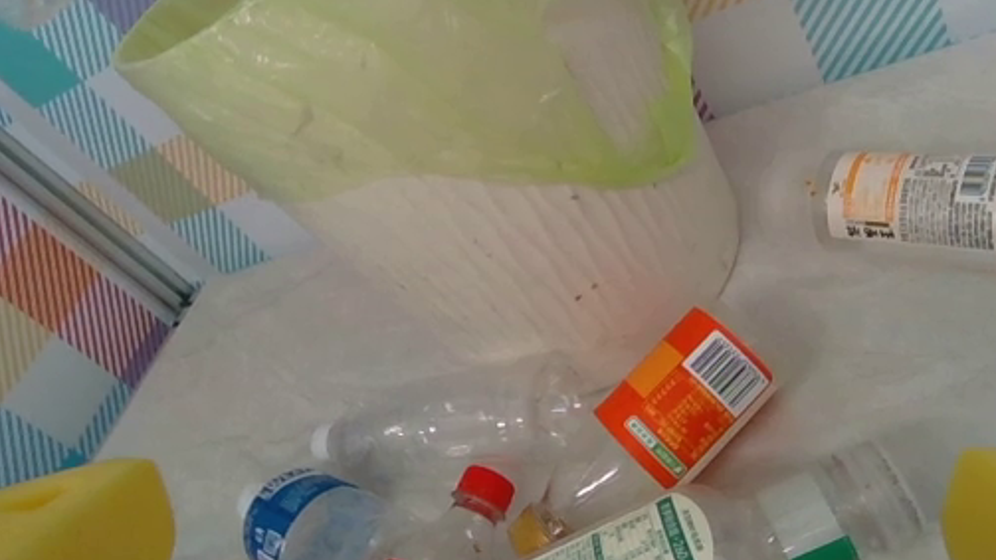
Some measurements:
**Question:** Which edge should a side-to-side scan start from, left or right, if the orange-labelled bottle near (680, 398) is meant to come after the lone bottle near (927, 204)? Format: JSON
**Answer:** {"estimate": "right"}

**Question:** Would a gripper entering from the right border of the photo reach the orange-labelled bottle near (680, 398) sooner than one entering from the left border? Format: JSON
**Answer:** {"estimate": "yes"}

**Question:** If the camera were level and pointing due south, would the lone bottle near (927, 204) be toward the east or west? Format: JSON
**Answer:** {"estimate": "west"}

